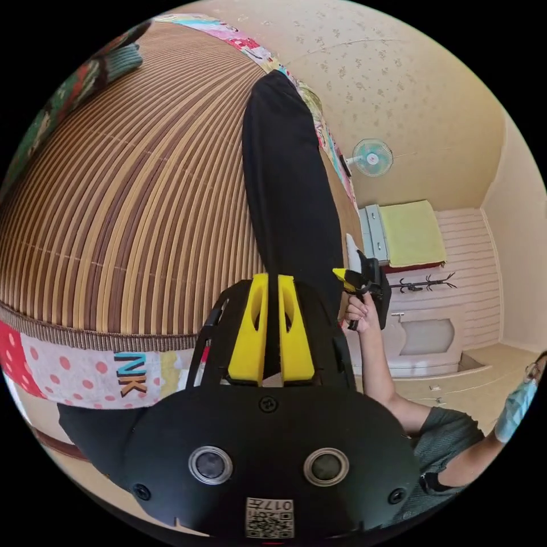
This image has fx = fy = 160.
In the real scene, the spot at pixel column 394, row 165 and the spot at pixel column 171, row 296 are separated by 2.44m, point to point.
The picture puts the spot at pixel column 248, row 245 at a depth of 0.20m.
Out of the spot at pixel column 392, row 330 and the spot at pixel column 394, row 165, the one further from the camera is the spot at pixel column 392, row 330.
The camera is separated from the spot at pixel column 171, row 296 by 0.11m.
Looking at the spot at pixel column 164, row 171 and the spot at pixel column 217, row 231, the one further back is the spot at pixel column 217, row 231.
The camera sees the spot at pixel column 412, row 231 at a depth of 1.81m.
